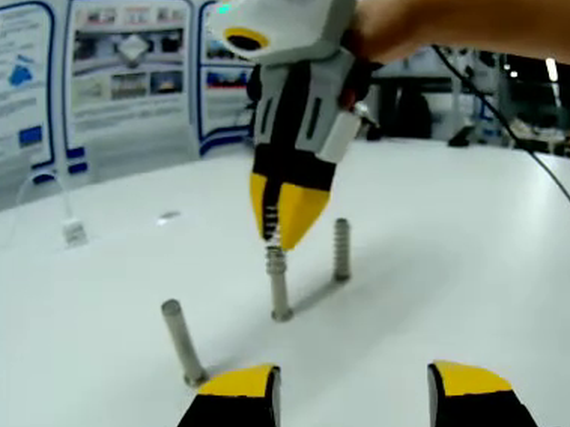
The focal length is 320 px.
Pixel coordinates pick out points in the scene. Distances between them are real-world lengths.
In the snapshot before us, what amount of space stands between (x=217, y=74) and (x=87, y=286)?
2233 mm

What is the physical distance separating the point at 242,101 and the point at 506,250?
7.812 feet

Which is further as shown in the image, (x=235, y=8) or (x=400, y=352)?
(x=400, y=352)

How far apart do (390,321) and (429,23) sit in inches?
8.80

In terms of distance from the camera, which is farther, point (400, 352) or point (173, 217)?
point (173, 217)

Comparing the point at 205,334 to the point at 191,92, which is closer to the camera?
the point at 205,334

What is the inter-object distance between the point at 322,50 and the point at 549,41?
175 millimetres

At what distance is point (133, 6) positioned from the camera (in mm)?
1639

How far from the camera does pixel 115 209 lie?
57.9 centimetres

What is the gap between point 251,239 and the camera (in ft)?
1.294

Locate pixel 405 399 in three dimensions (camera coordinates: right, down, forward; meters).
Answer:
(0.063, 0.106, 0.148)

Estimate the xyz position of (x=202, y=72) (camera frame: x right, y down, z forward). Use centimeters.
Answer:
(-64.0, -101.0, 212.6)

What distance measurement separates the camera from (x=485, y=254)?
300 mm

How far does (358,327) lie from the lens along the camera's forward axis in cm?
21.9

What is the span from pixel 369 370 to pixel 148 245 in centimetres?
32.5

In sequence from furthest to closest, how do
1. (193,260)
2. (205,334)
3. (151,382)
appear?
(193,260)
(205,334)
(151,382)

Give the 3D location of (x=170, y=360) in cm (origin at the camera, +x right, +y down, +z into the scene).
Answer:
(-8.3, 9.9, 19.5)

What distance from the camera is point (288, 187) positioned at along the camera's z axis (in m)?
0.200

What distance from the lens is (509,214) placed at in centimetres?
42.2

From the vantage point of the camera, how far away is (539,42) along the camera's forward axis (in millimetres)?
155

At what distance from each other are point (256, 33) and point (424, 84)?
2.598 m

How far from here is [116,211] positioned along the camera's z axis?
0.570m

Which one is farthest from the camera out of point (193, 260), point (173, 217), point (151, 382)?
point (173, 217)
